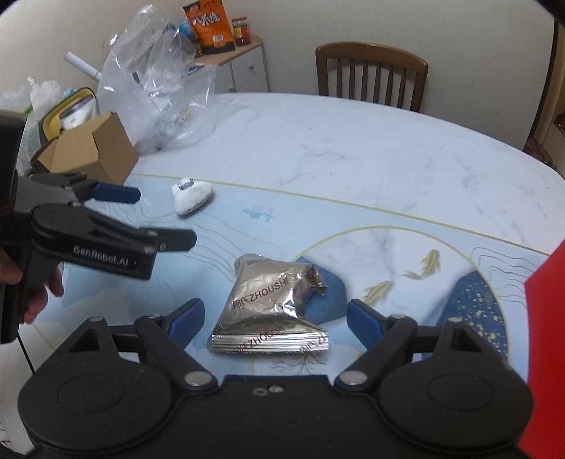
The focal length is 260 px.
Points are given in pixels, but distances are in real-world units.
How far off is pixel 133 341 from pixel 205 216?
235 millimetres

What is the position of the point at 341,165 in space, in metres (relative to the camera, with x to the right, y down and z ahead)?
(0.086, -0.103, 0.336)

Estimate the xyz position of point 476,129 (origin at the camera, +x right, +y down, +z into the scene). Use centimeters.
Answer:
(88.8, -50.4, 84.4)

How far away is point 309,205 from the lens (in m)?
0.295

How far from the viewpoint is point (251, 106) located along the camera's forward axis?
48.1cm

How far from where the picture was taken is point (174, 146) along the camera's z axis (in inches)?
16.33

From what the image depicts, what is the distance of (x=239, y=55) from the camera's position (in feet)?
2.620

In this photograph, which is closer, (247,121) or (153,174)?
(153,174)

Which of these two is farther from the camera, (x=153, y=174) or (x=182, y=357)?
(x=153, y=174)

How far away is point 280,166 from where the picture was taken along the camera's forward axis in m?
0.344

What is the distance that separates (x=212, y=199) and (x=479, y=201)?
14.04 inches

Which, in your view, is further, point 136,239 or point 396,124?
point 396,124

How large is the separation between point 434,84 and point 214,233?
3.560ft

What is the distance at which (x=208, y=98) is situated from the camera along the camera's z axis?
19.28 inches

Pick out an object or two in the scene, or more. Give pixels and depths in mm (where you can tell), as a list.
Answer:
- blue fish-print mat (388,247): 250 mm
- brown cardboard box (92,152): 303 mm
- red box wall (547,353)
- crumpled silver foil packet (272,311): 182 mm
- clear plastic bag (155,99)

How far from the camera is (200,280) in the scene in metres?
0.249

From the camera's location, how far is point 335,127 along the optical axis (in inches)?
15.70

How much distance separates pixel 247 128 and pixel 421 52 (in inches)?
34.38
